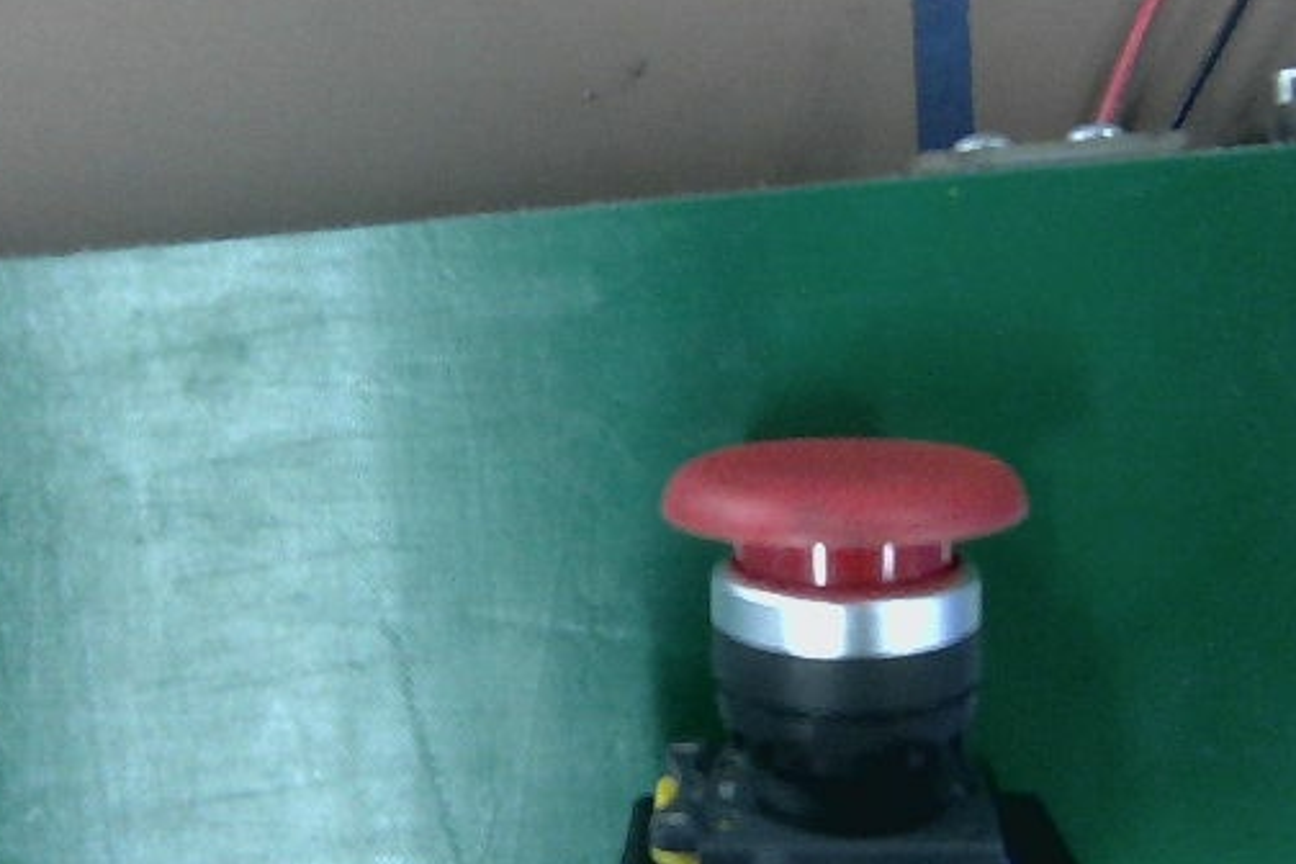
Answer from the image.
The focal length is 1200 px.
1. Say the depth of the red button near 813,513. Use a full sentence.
The camera sees the red button near 813,513 at a depth of 134 mm.
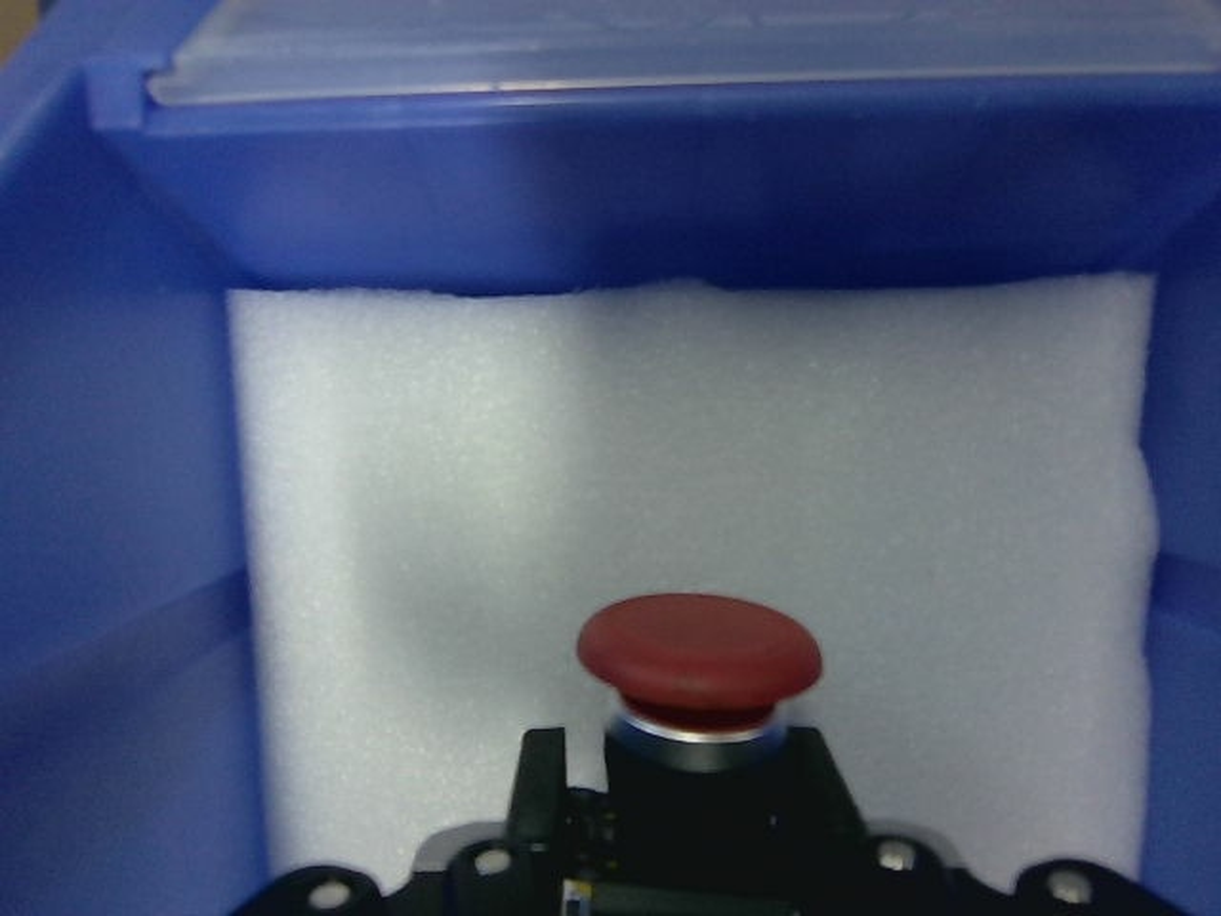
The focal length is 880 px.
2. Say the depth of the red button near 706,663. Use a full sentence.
The camera sees the red button near 706,663 at a depth of 134 mm.
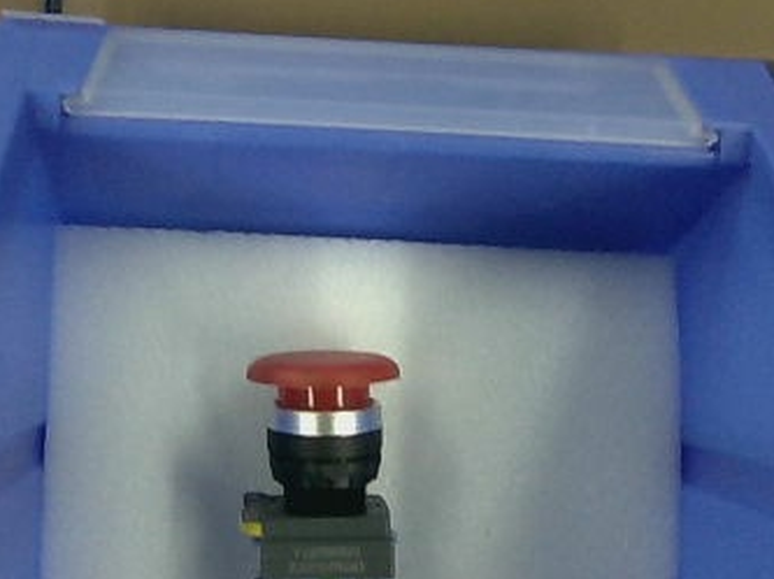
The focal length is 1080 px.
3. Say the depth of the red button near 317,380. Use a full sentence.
The camera sees the red button near 317,380 at a depth of 261 mm.
